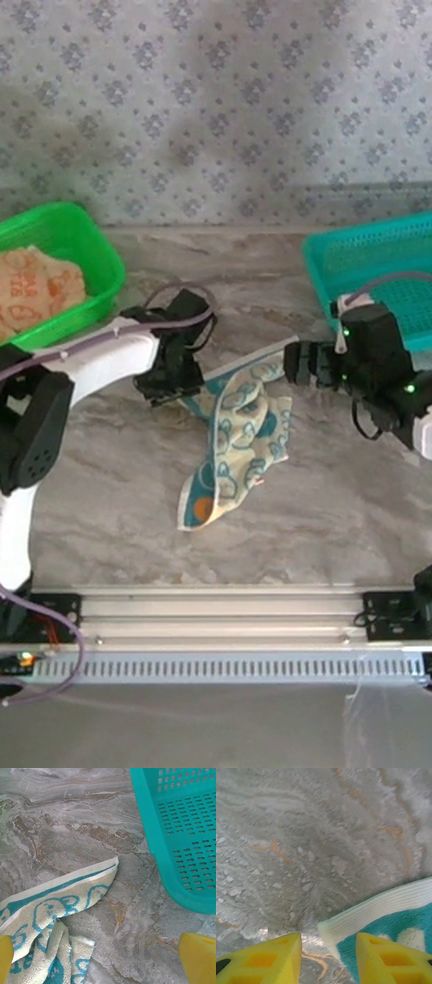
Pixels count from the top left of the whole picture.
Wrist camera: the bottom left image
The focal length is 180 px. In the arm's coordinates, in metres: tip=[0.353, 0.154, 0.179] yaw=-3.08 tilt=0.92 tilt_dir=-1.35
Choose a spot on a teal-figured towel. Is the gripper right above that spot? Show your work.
Teal-figured towel: at (47, 912)
Spot straight below the gripper: (121, 954)
Gap right in the picture ≈ -0.077 m
Gap up in the picture ≈ 0.046 m
Picture right, in the arm's axes = (cos(yaw), sin(yaw)) = (cos(-3.08), sin(-3.08)) = (-0.998, -0.062)
Picture up, in the arm's axes = (-sin(yaw), cos(yaw)) = (0.062, -0.998)
Move = gap right * picture right + gap up * picture up = -0.077 * (-0.998, -0.062) + 0.046 * (0.062, -0.998) = (0.080, -0.041) m
Target = tip + move = (0.353, 0.154) + (0.080, -0.041) = (0.433, 0.113) m
Distance to move = sqrt(0.080^2 + (-0.041)^2) = 0.090 m
Lined up (within 0.02 m)? 0.090 >= 0.02, so no
